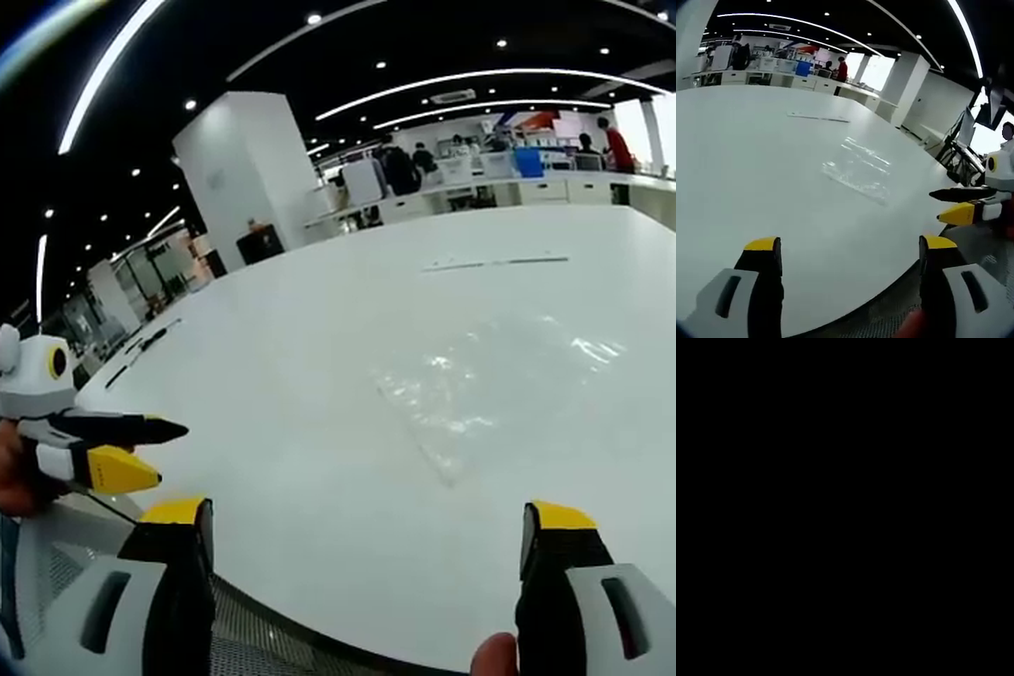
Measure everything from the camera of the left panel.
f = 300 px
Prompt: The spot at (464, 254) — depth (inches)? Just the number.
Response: 22.7

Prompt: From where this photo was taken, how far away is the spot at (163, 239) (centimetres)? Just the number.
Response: 482.7

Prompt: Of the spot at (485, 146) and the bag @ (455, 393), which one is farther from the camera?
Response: spot at (485, 146)

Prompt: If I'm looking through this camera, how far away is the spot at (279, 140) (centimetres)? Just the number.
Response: 244.4

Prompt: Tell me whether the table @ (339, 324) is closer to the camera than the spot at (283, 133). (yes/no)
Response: yes

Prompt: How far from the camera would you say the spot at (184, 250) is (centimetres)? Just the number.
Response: 517.4

